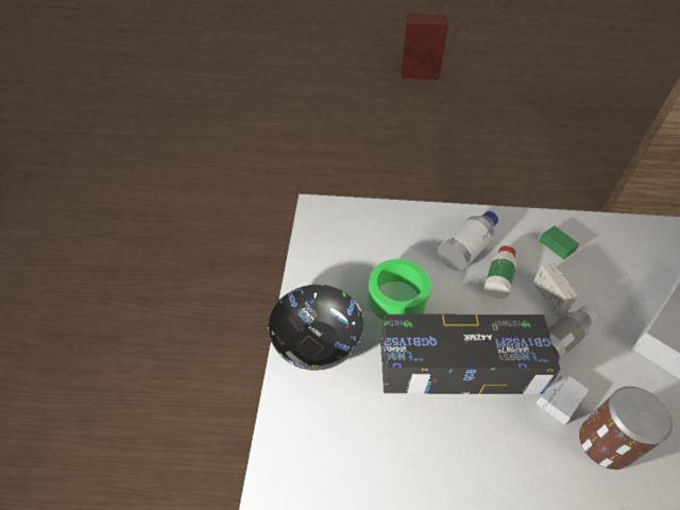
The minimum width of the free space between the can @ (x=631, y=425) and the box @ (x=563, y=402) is 1.7 centimeters.
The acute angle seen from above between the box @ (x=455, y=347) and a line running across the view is 0 degrees.
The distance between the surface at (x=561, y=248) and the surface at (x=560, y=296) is 13.2 centimeters.
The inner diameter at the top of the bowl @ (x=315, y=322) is 14.3 centimeters.
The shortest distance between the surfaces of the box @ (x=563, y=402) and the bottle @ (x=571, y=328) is 1.4 centimeters.
